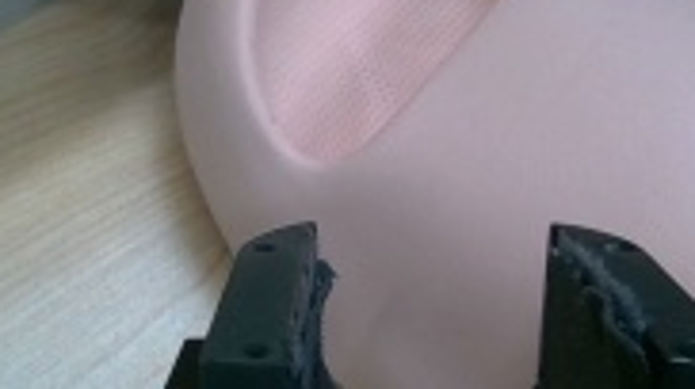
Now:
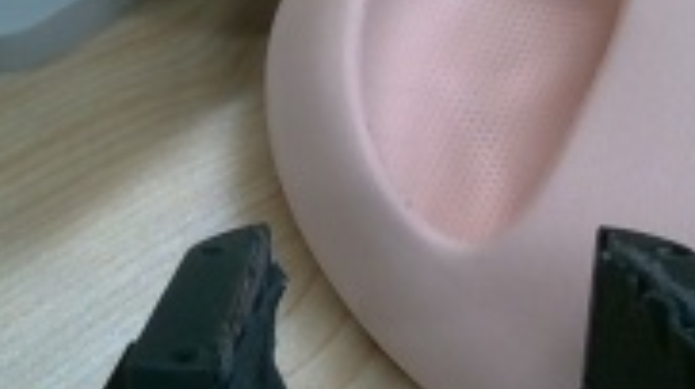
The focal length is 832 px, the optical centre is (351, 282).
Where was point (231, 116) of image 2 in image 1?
[150, 97]
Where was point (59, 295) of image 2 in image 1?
out of view
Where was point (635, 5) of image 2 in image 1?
out of view
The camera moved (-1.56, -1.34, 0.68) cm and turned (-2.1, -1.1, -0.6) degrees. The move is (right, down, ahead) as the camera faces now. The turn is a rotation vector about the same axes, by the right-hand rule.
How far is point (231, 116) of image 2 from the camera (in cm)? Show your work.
In image 1: (150, 97)
Lens distortion: small
Corrected for the turn = (150, 97) rotated by (2.1, 1.1, 0.6) degrees = (167, 64)
Parallax in x = 167 - 231 = -64 px
Pixels from centre = 167 - 351 = -184 px
Depth = (focal length * move right - pixels from centre * move ahead) / parallax = (832 * (-1.56) - (-184) * 0.68) / (-64) = (-1297.92 - (-125.12)) / (-64) = -1172.8 / (-64) = 18.3 cm
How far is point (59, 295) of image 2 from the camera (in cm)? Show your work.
In image 1: out of view, so can't triangulate
Depth by eye ≈ 16.0 cm
